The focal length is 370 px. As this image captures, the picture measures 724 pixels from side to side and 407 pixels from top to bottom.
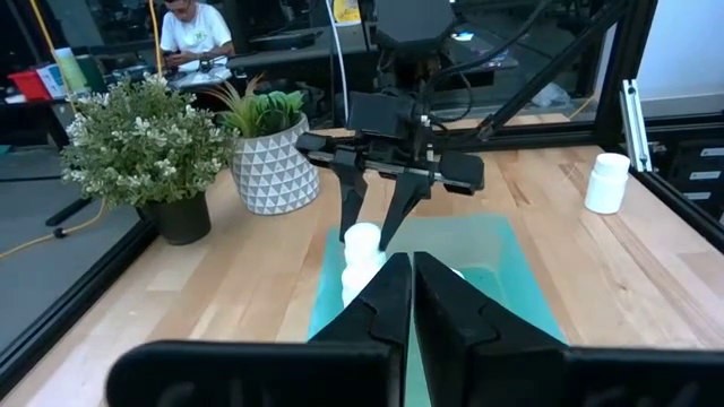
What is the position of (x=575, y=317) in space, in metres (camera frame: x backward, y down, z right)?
(-0.350, 0.106, 0.203)

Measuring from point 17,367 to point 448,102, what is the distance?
0.99 metres

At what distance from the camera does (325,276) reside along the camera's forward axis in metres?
0.35

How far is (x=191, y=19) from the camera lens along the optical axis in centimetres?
264.7

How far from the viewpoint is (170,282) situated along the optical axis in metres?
0.46

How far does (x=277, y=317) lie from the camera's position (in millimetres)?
390

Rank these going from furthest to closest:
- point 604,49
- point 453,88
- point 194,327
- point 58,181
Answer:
1. point 58,181
2. point 453,88
3. point 604,49
4. point 194,327

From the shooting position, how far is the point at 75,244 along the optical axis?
2.27m

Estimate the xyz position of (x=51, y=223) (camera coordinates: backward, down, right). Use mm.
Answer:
(-2508, 112, -2175)

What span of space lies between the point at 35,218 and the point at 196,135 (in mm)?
3078

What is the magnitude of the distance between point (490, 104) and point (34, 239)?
2899 mm

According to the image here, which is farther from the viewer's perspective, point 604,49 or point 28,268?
point 28,268

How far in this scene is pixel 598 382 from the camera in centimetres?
3.5

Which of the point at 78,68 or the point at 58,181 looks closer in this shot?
the point at 78,68

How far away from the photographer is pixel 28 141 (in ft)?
12.33

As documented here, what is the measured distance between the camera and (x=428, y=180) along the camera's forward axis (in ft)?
1.14

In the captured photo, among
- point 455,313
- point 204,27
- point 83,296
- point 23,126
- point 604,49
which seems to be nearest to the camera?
point 455,313

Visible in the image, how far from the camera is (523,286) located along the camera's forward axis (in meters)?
0.33

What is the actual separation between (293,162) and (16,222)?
10.397 ft

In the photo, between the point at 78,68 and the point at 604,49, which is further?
the point at 78,68

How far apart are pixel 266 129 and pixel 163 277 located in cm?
23.9

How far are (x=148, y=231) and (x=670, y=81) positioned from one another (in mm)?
3093

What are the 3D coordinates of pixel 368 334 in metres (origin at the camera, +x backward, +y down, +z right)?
(-0.060, 0.021, 0.001)
